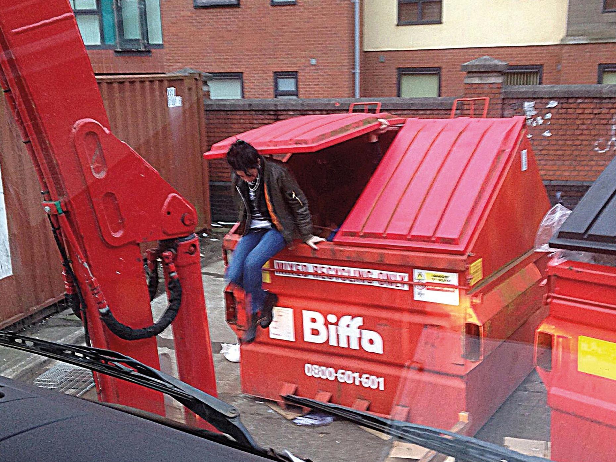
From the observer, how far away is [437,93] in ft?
46.2

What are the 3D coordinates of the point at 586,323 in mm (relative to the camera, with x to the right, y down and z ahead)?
(1184, 394, 2775)

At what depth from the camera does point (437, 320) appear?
3809 mm

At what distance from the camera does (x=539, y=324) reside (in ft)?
15.9

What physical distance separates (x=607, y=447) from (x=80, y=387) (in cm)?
219

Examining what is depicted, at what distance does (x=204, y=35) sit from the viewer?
13633 millimetres

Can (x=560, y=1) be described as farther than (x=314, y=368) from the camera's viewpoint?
Yes

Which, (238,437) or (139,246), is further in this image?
(139,246)

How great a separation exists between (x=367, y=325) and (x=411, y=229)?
654mm

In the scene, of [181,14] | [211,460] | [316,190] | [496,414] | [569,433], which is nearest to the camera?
[211,460]

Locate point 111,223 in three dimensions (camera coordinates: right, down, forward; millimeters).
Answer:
(-833, -31, 2764)

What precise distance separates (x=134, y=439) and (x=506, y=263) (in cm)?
320

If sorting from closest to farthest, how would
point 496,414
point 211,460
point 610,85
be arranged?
1. point 211,460
2. point 496,414
3. point 610,85

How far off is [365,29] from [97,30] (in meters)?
7.58

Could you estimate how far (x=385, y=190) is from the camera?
4.27 meters

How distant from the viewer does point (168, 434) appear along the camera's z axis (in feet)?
5.65

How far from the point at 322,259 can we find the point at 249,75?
10894 millimetres

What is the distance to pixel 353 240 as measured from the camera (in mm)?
4027

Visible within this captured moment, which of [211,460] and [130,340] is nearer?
[211,460]

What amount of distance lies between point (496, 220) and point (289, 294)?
139 cm

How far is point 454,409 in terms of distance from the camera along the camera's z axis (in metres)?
3.74

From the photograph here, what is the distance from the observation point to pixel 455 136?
4438 millimetres

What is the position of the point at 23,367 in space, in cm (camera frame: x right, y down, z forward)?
(-120, 58, 276)
